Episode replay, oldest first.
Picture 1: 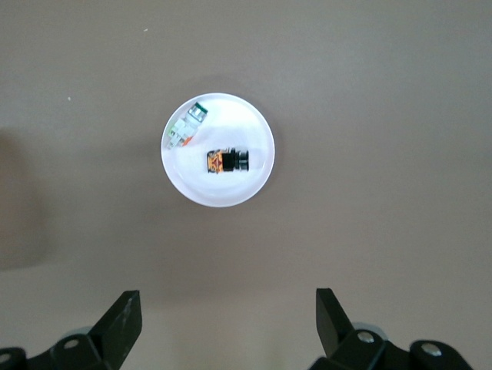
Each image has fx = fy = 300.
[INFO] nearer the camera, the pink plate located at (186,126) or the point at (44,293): pink plate located at (186,126)
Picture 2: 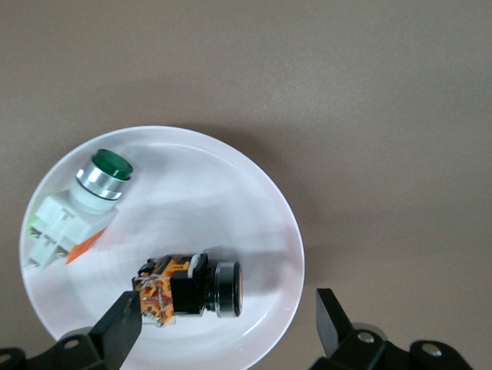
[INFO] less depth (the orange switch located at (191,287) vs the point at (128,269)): orange switch located at (191,287)
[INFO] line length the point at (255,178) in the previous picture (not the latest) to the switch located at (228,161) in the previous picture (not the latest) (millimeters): 58
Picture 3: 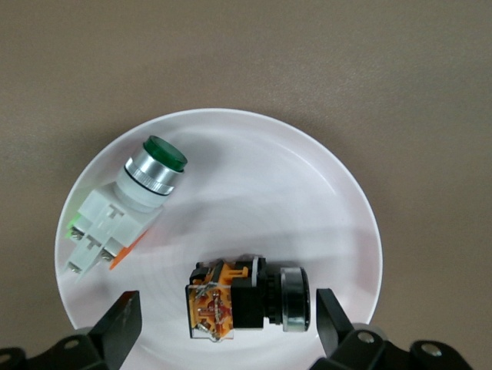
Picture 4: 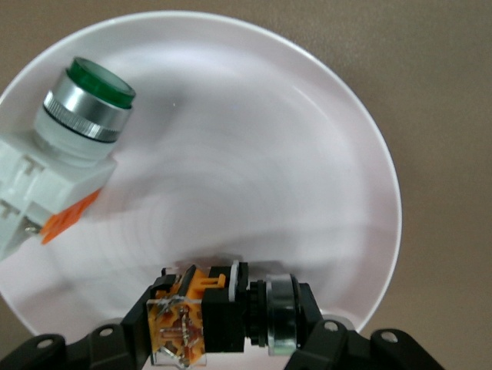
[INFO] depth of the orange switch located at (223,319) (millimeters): 122
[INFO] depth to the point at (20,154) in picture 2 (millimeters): 197
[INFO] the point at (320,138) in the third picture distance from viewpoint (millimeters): 170
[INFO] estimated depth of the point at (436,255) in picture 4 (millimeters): 153
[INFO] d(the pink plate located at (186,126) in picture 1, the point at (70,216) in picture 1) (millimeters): 281
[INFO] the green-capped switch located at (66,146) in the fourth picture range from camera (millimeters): 105
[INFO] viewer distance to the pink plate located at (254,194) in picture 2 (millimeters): 196
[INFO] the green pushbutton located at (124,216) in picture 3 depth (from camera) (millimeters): 144
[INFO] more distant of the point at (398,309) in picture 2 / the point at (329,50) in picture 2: point at (398,309) in picture 2
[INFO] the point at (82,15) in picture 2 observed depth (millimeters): 180
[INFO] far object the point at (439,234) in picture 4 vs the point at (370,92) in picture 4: point at (439,234) in picture 4
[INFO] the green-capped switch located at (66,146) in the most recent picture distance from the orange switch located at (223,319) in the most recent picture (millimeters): 90
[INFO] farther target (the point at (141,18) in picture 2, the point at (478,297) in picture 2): point at (478,297) in picture 2
